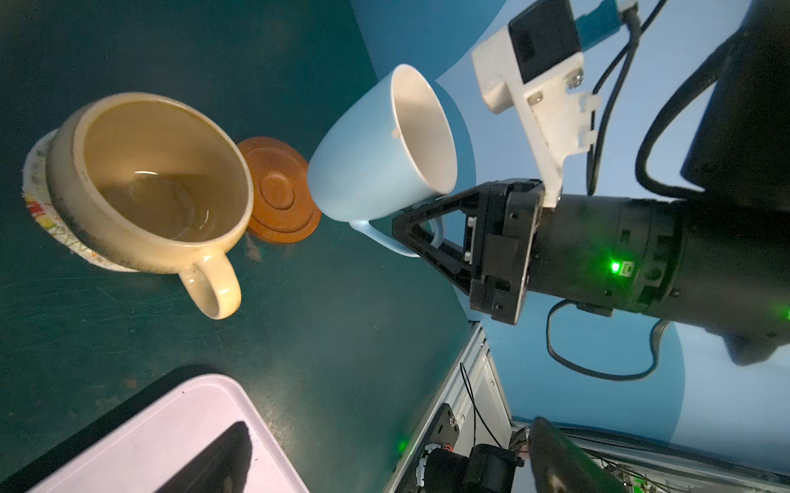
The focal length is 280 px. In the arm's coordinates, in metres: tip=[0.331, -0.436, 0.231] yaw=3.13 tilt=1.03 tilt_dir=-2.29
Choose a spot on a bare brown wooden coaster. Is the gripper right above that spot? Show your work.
Bare brown wooden coaster: pixel (277, 196)
Going straight down, the gripper lands at: (203, 383)
Gap right in the image ≈ 0.045 m
Gap up in the image ≈ 0.175 m
Image right, in the arm's axes = (cos(yaw), sin(yaw)) = (cos(3.13), sin(3.13)) = (-1.000, 0.012)
Image up, in the arm's axes = (-sin(yaw), cos(yaw)) = (-0.012, -1.000)
Move = gap right × image right + gap up × image up = 0.045 × (-1.000, 0.012) + 0.175 × (-0.012, -1.000) = (-0.047, -0.174) m
Target = tip + move = (0.331, -0.436) + (-0.047, -0.174) = (0.284, -0.610) m
Distance to move = √((-0.047)² + (-0.174)²) = 0.180 m
Lined up (within 0.02 m)? 0.180 ≥ 0.02, so no
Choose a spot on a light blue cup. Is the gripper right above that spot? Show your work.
Light blue cup: pixel (376, 158)
Going straight down, the gripper lands at: (203, 383)
Gap right in the image ≈ 0.032 m
Gap up in the image ≈ 0.134 m
Image right, in the arm's axes = (cos(yaw), sin(yaw)) = (cos(3.13), sin(3.13)) = (-1.000, 0.012)
Image up, in the arm's axes = (-sin(yaw), cos(yaw)) = (-0.012, -1.000)
Move = gap right × image right + gap up × image up = 0.032 × (-1.000, 0.012) + 0.134 × (-0.012, -1.000) = (-0.034, -0.134) m
Target = tip + move = (0.331, -0.436) + (-0.034, -0.134) = (0.297, -0.570) m
Distance to move = √((-0.034)² + (-0.134)²) = 0.138 m
Lined up (within 0.02 m)? 0.138 ≥ 0.02, so no
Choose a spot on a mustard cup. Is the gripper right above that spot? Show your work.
Mustard cup: pixel (161, 184)
Going straight down, the gripper lands at: (203, 383)
Gap right in the image ≈ -0.051 m
Gap up in the image ≈ 0.147 m
Image right, in the arm's axes = (cos(yaw), sin(yaw)) = (cos(3.13), sin(3.13)) = (-1.000, 0.012)
Image up, in the arm's axes = (-sin(yaw), cos(yaw)) = (-0.012, -1.000)
Move = gap right × image right + gap up × image up = -0.051 × (-1.000, 0.012) + 0.147 × (-0.012, -1.000) = (0.049, -0.148) m
Target = tip + move = (0.331, -0.436) + (0.049, -0.148) = (0.380, -0.584) m
Distance to move = √(0.049² + (-0.148)²) = 0.156 m
Lined up (within 0.02 m)? 0.156 ≥ 0.02, so no
